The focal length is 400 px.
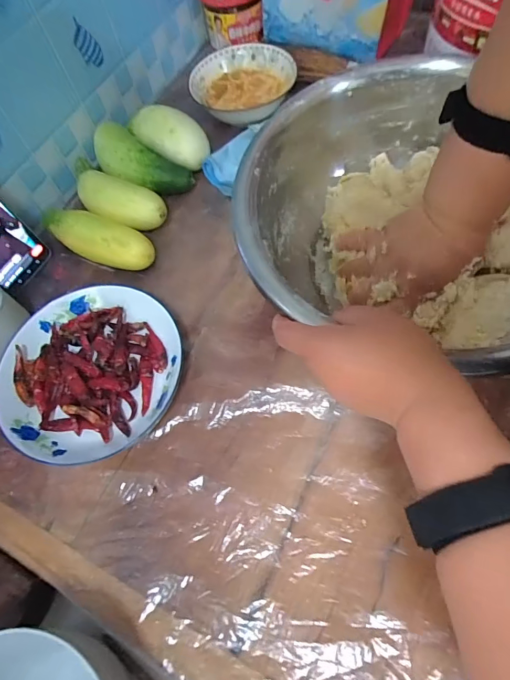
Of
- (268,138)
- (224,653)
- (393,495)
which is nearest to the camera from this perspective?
(224,653)

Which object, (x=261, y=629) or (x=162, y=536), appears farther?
(x=162, y=536)

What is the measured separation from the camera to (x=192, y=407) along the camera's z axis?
39.1 cm

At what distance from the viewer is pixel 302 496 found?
35.6 centimetres

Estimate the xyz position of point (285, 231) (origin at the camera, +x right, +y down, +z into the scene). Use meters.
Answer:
(0.033, -0.120, 0.445)

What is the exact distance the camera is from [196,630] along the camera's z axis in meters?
0.313

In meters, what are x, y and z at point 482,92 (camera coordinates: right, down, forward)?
(0.141, -0.154, 0.250)

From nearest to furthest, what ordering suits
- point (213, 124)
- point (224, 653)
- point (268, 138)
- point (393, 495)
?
point (224, 653) → point (393, 495) → point (268, 138) → point (213, 124)

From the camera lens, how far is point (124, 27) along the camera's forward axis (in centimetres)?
49.8

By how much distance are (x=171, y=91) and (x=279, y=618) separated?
64.6 centimetres

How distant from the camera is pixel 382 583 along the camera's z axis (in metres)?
0.318

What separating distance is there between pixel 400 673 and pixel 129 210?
0.489m

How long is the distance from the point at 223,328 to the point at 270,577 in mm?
234

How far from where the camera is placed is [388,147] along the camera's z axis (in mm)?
458

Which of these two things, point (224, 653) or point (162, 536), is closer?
point (224, 653)

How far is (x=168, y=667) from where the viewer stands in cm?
30.2

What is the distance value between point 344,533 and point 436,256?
0.242m

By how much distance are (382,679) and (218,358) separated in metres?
0.288

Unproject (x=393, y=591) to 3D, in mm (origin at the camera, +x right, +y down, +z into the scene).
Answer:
(108, 196, 314)

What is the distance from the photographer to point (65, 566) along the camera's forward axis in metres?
0.339

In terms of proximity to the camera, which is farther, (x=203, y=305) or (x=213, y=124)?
(x=213, y=124)

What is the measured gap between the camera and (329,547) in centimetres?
33.6

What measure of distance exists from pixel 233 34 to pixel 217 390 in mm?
523
